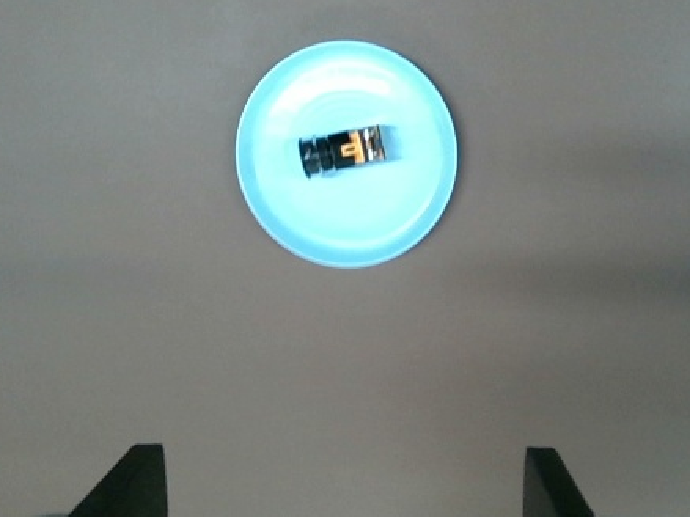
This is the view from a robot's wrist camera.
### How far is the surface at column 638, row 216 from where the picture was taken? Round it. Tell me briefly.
19 inches, roughly.

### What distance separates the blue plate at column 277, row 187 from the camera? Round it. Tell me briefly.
Maybe 21 inches.

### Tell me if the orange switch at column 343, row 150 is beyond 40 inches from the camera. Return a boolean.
False

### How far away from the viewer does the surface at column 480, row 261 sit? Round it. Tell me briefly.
Somewhere near 21 inches.

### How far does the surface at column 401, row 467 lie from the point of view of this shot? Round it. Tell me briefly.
I'd estimate 23 inches.

